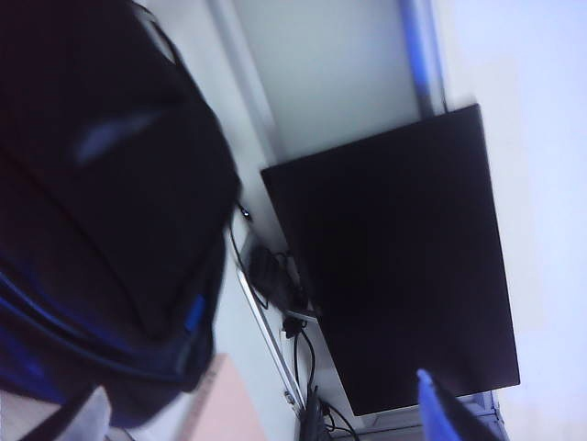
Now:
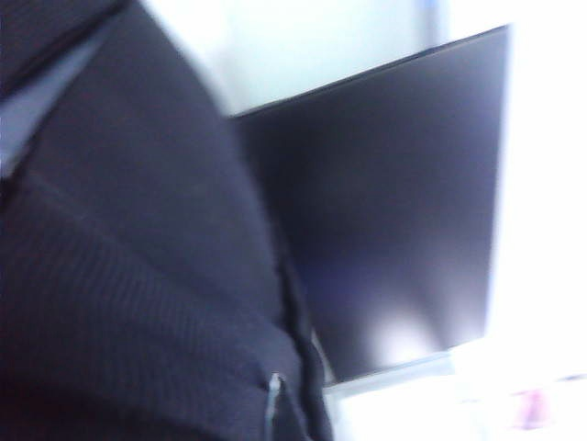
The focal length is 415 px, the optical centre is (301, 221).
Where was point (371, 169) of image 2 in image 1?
[390, 225]
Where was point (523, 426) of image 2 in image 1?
out of view
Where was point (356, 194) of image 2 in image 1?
[379, 245]
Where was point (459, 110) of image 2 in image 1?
[456, 182]
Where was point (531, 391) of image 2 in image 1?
out of view
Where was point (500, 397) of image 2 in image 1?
out of view
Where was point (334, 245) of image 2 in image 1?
[364, 289]
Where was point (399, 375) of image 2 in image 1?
out of view
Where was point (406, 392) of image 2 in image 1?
out of view
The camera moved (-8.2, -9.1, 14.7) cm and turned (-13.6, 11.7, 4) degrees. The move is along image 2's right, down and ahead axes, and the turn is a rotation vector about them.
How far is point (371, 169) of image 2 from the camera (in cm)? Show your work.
In image 1: (390, 225)
Lens distortion: small
Without the rotation = (390, 225) rotated by (13.6, -11.7, -4) degrees = (301, 122)
Disparity in x = 301 - 371 = -70 px
Pixels from centre = 301 - 301 = 0 px
Depth = (focal length * move right - pixels from centre * move ahead) / disparity = (415 * (-8.2) - 0 * 14.7) / (-70) = (-3403 - 0) / (-70) = -3403 / (-70) = 48.6 cm
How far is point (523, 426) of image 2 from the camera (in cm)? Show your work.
In image 1: out of view, so can't triangulate
Depth: about 117.0 cm
